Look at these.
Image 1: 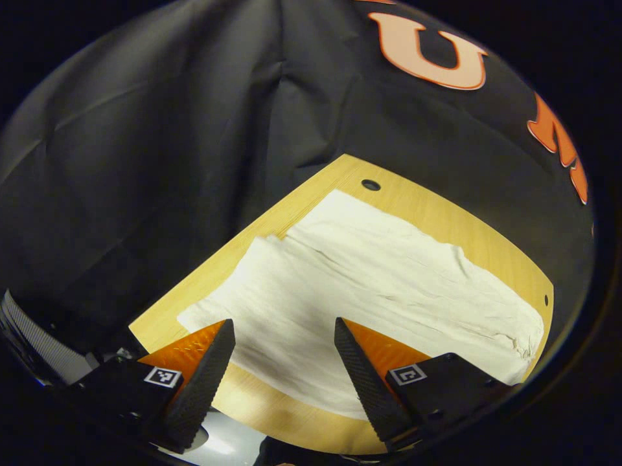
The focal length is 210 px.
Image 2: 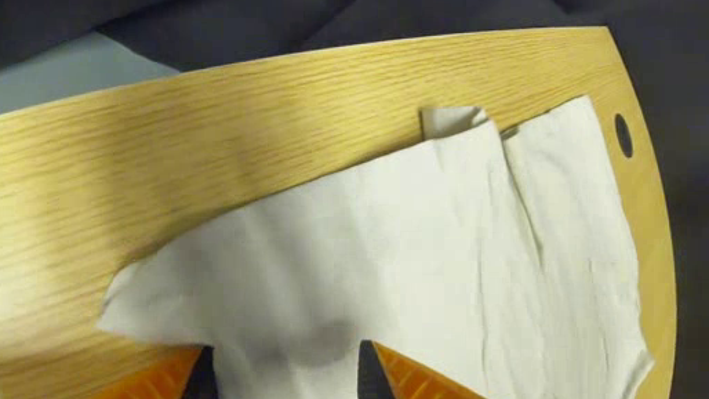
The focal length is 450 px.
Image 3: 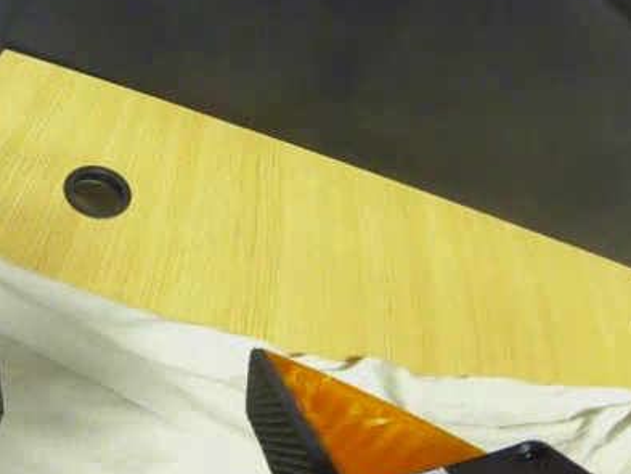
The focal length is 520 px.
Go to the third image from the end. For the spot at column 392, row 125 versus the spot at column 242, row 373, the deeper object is the spot at column 392, row 125.
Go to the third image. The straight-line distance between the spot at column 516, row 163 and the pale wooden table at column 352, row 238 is 21 centimeters.
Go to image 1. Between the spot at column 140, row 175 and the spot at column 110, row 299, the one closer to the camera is the spot at column 140, row 175.
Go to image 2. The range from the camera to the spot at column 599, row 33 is 48 centimeters.
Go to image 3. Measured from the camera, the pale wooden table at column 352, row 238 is 52 centimeters away.
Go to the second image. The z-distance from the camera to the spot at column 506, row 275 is 26 centimeters.
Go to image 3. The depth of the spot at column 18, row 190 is 35 centimeters.
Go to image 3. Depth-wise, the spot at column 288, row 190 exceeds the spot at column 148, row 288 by 14 centimeters.
